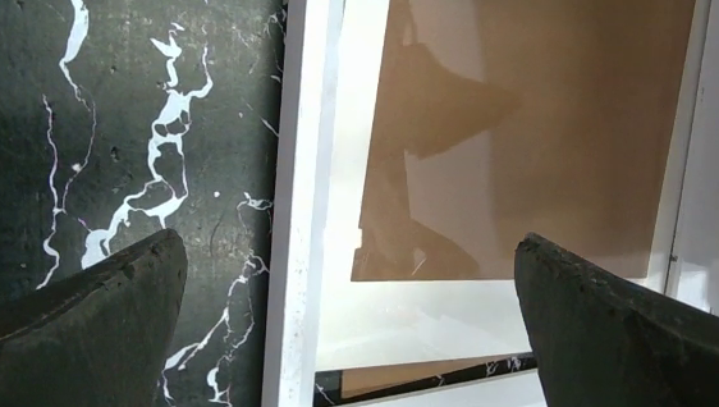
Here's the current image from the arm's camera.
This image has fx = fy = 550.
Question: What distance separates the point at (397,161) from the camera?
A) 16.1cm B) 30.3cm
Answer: B

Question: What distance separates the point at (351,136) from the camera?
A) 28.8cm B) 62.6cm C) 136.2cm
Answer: A

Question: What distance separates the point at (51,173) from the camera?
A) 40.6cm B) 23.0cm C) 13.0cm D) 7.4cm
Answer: B

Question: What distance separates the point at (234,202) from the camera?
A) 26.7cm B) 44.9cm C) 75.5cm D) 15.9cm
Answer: A

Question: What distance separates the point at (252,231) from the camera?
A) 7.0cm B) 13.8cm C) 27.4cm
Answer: C

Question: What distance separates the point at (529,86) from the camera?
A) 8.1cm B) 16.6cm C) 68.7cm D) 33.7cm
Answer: D

